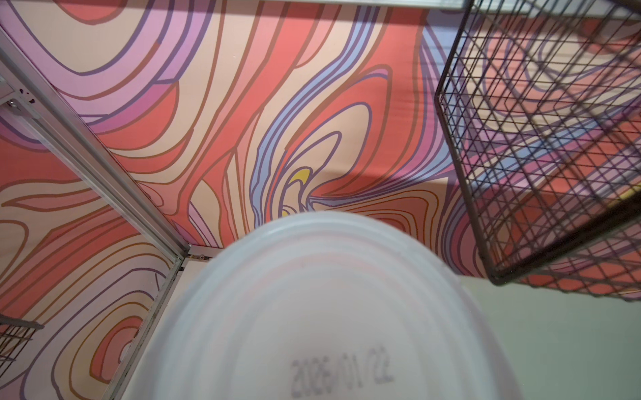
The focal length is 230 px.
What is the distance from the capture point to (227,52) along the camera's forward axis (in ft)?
0.74

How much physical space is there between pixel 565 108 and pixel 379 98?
189 millimetres

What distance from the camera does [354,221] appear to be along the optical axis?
0.07 metres

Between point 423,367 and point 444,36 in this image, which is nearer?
point 423,367

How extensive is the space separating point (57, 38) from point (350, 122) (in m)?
0.32

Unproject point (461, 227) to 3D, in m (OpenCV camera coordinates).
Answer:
(0.237, 0.043, 0.378)

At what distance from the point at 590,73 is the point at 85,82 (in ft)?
1.74

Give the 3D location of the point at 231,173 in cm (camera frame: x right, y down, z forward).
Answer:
(-13.8, -4.0, 35.4)

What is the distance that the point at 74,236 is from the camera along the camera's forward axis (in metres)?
0.34

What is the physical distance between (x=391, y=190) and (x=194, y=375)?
1.073 feet

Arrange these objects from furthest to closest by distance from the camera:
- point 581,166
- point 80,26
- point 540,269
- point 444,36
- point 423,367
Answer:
point 581,166 > point 80,26 > point 444,36 > point 540,269 > point 423,367

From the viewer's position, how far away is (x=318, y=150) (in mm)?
303

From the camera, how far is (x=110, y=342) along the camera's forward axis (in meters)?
0.41

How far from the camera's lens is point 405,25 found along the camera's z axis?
194mm

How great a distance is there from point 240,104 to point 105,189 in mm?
285

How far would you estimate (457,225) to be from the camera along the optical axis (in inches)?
14.75

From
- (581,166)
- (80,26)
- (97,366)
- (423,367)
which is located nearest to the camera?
(423,367)

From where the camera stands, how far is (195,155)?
13.16 inches

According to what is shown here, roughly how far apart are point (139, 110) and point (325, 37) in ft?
0.83

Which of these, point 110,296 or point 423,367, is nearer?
point 423,367

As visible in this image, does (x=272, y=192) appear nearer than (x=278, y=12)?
No

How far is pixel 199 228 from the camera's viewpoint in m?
0.49

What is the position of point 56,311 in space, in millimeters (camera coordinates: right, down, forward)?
(-377, 149, 329)
